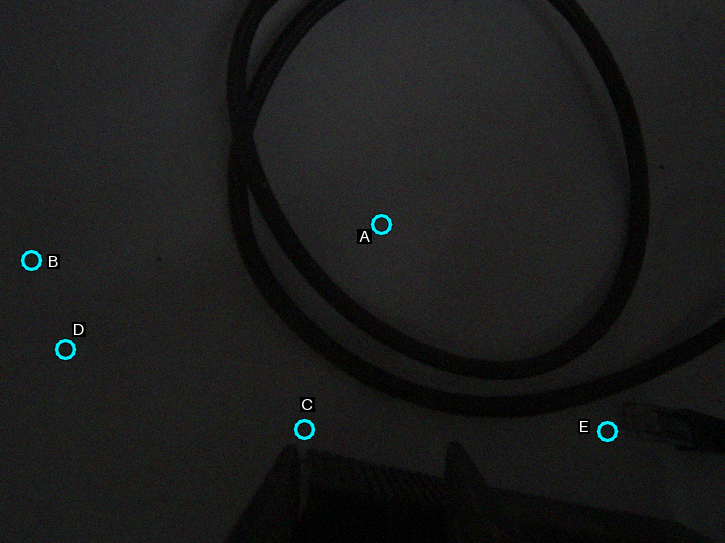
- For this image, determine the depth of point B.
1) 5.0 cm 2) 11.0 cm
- 2)
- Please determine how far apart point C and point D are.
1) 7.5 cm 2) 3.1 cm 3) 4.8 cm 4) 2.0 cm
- 1)
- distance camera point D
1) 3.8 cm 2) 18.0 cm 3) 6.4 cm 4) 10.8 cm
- 4)
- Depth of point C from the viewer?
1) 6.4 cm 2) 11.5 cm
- 2)
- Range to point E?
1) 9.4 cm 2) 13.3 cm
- 2)
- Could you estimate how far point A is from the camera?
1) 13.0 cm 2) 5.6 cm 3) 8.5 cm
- 1)
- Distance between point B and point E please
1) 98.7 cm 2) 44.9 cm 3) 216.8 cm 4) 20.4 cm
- 4)
